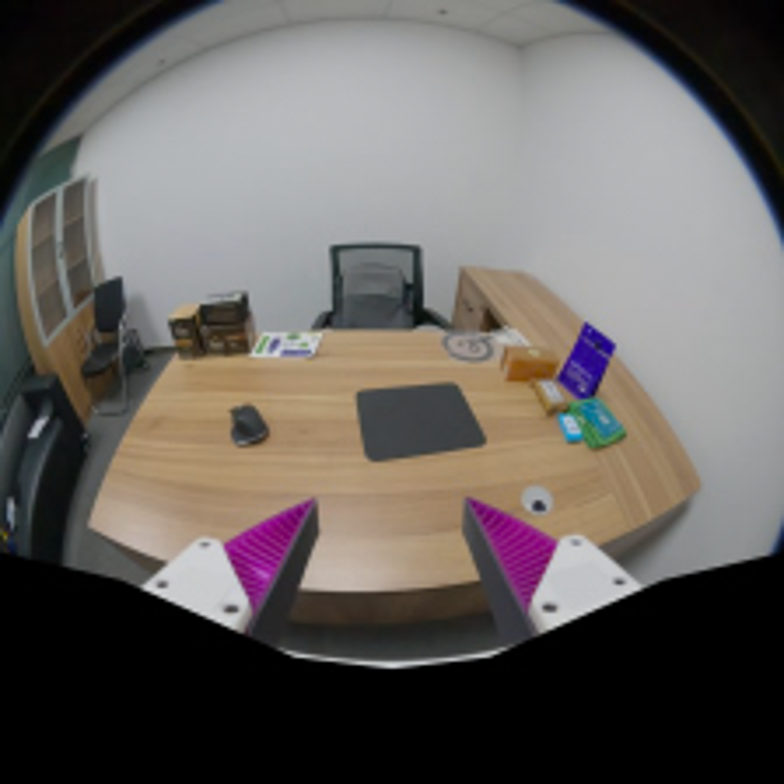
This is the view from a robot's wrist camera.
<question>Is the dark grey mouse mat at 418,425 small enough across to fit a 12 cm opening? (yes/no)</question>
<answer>No</answer>
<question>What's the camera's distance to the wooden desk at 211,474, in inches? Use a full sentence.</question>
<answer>The wooden desk at 211,474 has a depth from the camera of 20.0 in.</answer>
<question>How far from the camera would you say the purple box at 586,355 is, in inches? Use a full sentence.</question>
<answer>The range from the camera to the purple box at 586,355 is 28.3 in.</answer>
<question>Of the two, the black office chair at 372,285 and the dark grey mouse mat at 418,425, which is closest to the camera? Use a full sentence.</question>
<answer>Between the black office chair at 372,285 and the dark grey mouse mat at 418,425, the one that comes first in depth is the dark grey mouse mat.</answer>
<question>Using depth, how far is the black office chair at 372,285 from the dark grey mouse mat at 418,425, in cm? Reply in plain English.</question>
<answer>Straight-line distance, the black office chair at 372,285 to the dark grey mouse mat at 418,425: 79.8 cm.</answer>
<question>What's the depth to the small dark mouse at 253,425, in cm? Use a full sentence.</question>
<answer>From the lens, the small dark mouse at 253,425 is about 57.8 cm away.</answer>
